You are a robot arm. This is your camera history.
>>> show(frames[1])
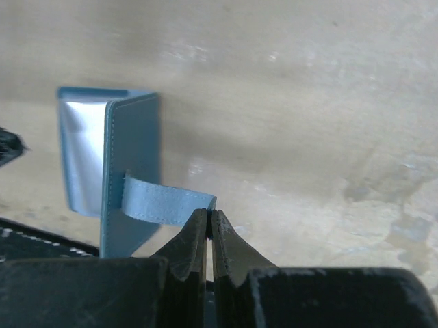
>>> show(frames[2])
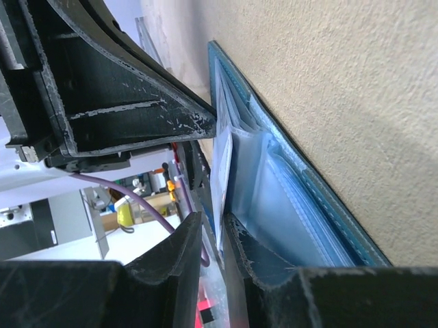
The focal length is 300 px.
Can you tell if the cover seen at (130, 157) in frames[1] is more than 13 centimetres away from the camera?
yep
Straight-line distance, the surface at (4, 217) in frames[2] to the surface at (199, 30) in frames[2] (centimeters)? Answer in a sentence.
From the surface at (4, 217) in frames[2] to the surface at (199, 30) in frames[2] it is 128.1 centimetres.
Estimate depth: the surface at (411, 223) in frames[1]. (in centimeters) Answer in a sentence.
The depth at the surface at (411, 223) in frames[1] is 20.2 centimetres.
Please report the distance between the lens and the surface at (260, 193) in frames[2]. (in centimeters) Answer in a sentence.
The estimated depth of the surface at (260, 193) in frames[2] from the camera is 12.9 centimetres.
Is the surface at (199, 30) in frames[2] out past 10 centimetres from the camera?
yep
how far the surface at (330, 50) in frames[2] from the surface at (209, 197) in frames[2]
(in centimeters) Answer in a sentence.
The Euclidean distance from the surface at (330, 50) in frames[2] to the surface at (209, 197) in frames[2] measures 23.6 centimetres.
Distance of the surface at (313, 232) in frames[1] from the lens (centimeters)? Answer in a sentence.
The depth at the surface at (313, 232) in frames[1] is 21.8 centimetres.
